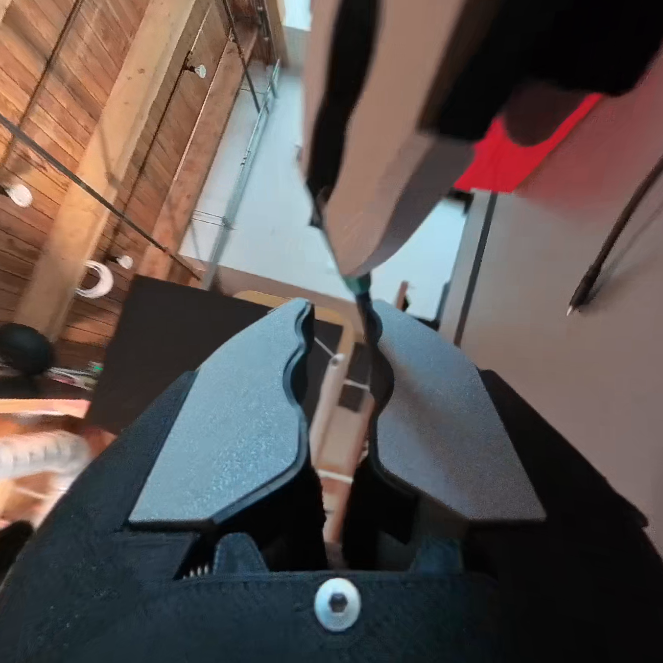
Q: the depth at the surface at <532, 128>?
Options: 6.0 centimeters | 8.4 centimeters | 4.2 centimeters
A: 8.4 centimeters
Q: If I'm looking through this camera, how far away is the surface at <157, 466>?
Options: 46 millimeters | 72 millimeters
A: 72 millimeters
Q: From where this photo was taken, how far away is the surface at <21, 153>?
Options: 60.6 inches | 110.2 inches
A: 110.2 inches
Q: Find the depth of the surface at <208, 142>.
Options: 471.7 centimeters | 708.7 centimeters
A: 471.7 centimeters
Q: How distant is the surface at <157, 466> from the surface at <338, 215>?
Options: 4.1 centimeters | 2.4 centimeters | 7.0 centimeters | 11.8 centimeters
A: 7.0 centimeters
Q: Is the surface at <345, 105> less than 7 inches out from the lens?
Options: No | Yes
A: Yes
